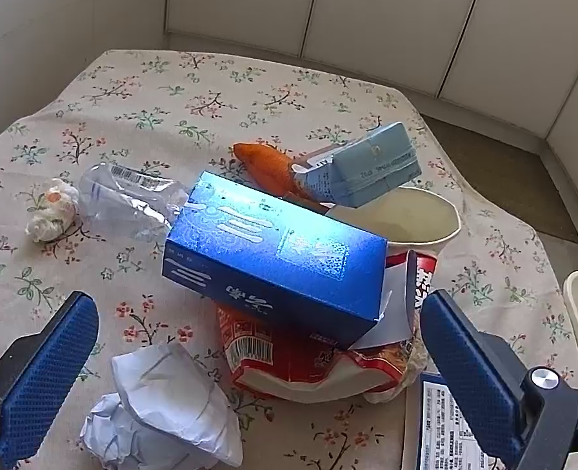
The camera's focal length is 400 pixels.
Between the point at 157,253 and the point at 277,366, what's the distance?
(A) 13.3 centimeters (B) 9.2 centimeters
A

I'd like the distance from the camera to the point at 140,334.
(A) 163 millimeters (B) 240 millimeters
B

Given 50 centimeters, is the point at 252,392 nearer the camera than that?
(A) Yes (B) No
A

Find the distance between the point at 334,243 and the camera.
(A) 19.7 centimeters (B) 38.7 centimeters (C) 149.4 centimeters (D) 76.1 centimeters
A

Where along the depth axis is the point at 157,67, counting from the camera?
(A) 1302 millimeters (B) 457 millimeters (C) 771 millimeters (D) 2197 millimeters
B

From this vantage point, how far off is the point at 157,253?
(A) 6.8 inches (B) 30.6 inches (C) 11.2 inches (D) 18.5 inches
C

